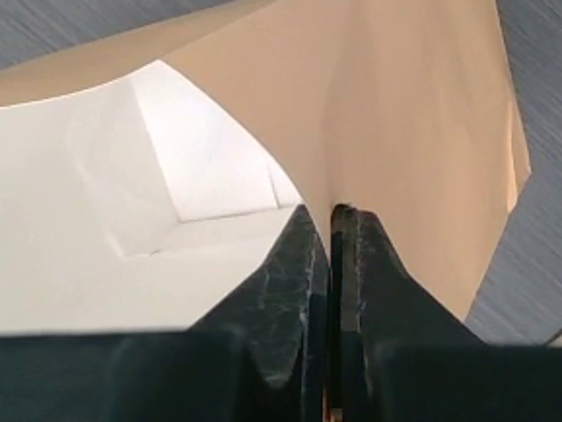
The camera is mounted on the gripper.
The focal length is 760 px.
Q: Which one is closer to the lens, the spot at pixel x=290, y=349 or the spot at pixel x=407, y=389, in this image?
A: the spot at pixel x=407, y=389
Q: how far away is the spot at pixel x=267, y=335 from the camera in this shot
Report lengths in m.
A: 0.085 m
Q: How far would I have to move to get from the spot at pixel x=290, y=349 to the spot at pixel x=407, y=389 in a straight line? Report lengths in m.
A: 0.045 m
